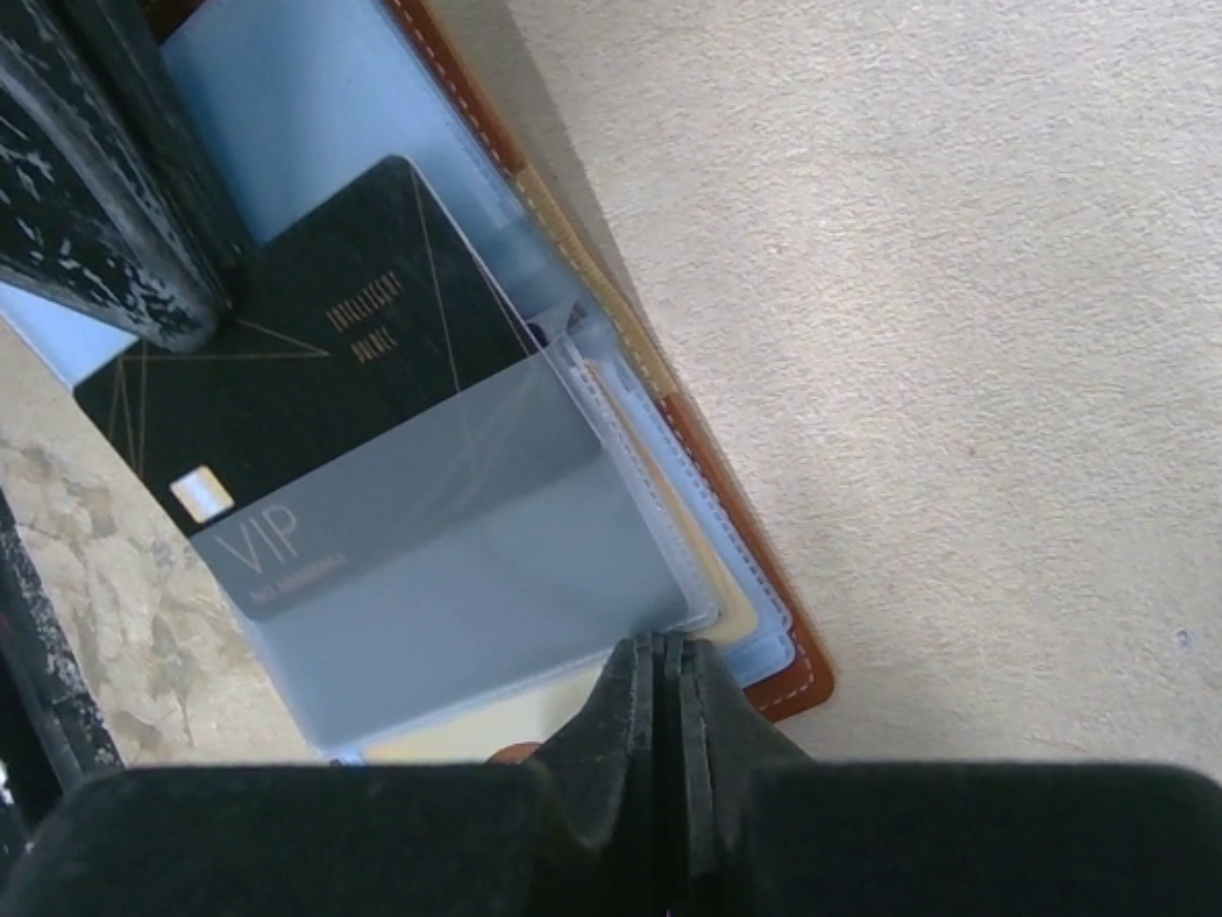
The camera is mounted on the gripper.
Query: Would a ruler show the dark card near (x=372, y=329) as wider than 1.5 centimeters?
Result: Yes
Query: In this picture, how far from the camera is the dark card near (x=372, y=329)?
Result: 13.9 centimeters
